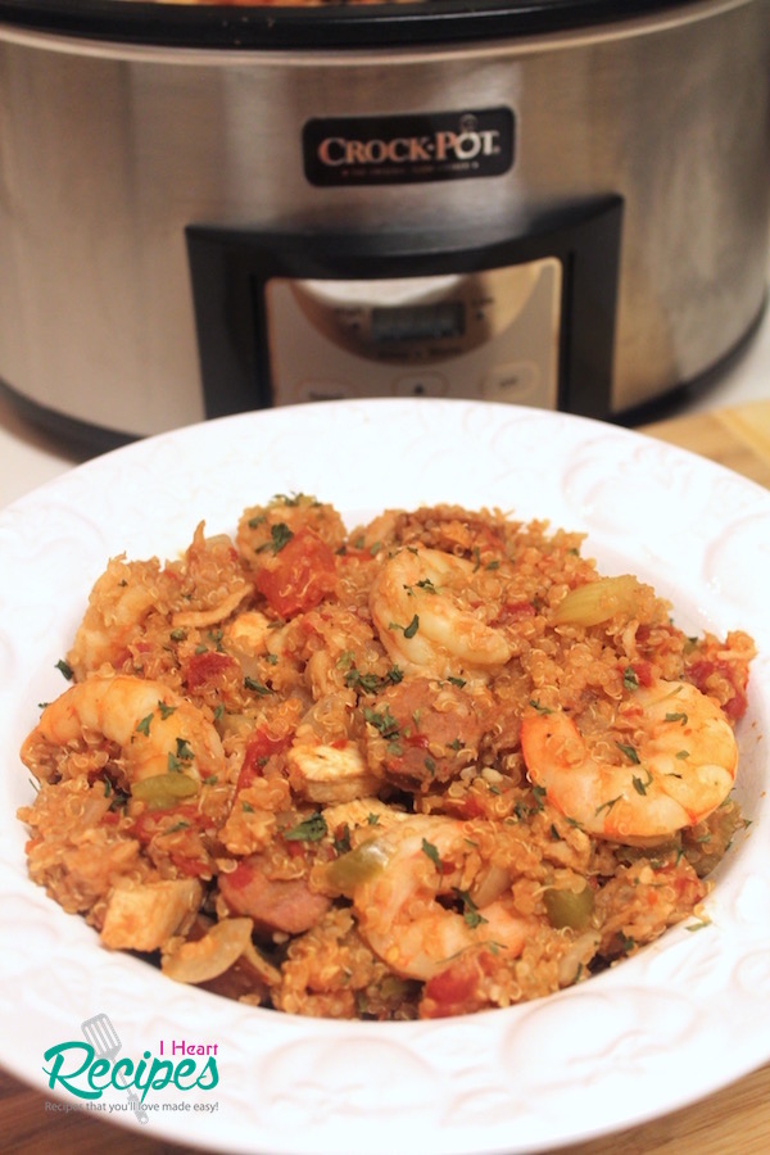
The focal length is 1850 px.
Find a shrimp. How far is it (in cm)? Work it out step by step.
Pixel: (644, 770)
Endpoints: (531, 778), (737, 752)
Size in the image = sqrt((737 - 531)**2 + (778 - 752)**2) = 208 px
Real size ~ 5.2 cm
Distance from the camera = focal length * real size / size in the image = 1850 * 5.2 / 208 = 46.2 cm
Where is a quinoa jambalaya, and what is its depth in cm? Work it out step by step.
Pixel: (384, 762)
Endpoints: (25, 762), (733, 757)
Size in the image = sqrt((733 - 25)**2 + (762 - 757)**2) = 708 px
Real size ~ 18.3 cm
Distance from the camera = focal length * real size / size in the image = 1850 * 18.3 / 708 = 47.8 cm
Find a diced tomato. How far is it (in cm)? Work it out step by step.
Pixel: (298, 575)
Endpoints: (272, 608), (324, 542)
Size in the image = sqrt((324 - 272)**2 + (608 - 542)**2) = 84 px
Real size ~ 2.5 cm
Distance from the camera = focal length * real size / size in the image = 1850 * 2.5 / 84 = 55.1 cm
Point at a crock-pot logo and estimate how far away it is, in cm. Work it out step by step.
Pixel: (408, 146)
Endpoints: (303, 152), (511, 141)
Size in the image = sqrt((511 - 303)**2 + (152 - 141)**2) = 208 px
Real size ~ 6.9 cm
Distance from the camera = focal length * real size / size in the image = 1850 * 6.9 / 208 = 61.4 cm
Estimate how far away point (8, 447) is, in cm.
76.4
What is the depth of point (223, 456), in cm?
61.7
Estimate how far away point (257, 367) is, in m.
0.673
